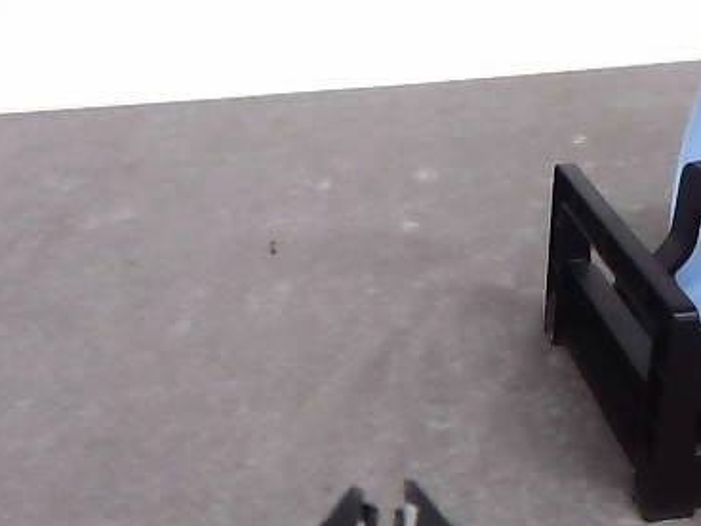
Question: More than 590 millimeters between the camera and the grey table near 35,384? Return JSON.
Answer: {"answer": false}

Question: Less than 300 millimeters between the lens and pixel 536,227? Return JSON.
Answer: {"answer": false}

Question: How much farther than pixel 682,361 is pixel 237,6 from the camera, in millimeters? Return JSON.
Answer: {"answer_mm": 438}

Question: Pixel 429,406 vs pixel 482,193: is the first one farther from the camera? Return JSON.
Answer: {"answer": false}

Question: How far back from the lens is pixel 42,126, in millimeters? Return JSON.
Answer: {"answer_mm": 688}

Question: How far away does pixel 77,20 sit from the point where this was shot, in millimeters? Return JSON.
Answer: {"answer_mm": 691}

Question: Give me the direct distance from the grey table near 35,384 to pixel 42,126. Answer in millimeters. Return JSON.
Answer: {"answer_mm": 363}

